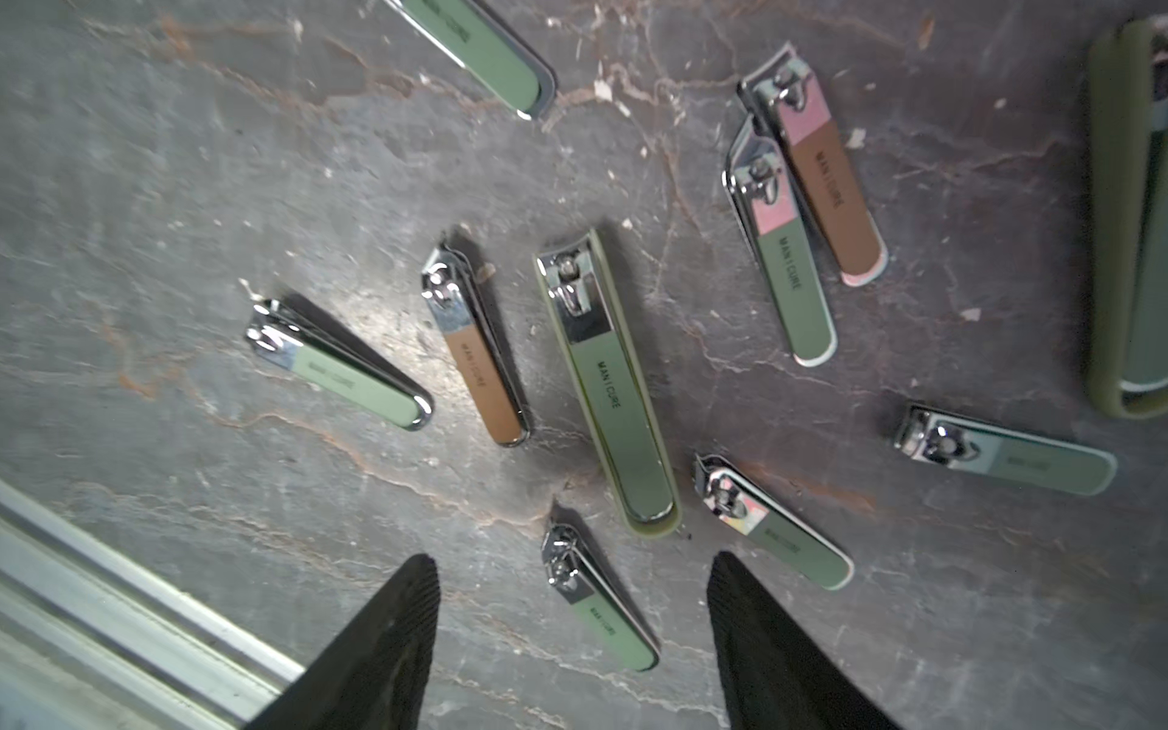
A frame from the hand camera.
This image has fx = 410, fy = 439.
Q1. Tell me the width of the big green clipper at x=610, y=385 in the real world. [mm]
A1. 18 mm.

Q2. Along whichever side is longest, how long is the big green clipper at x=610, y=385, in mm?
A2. 83 mm.

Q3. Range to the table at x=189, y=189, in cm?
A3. 12.3 cm.

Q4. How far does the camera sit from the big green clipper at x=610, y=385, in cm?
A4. 11.0 cm.

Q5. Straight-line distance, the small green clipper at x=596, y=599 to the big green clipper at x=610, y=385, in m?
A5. 0.064 m.

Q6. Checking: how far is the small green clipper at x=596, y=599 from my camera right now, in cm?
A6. 12.5 cm.

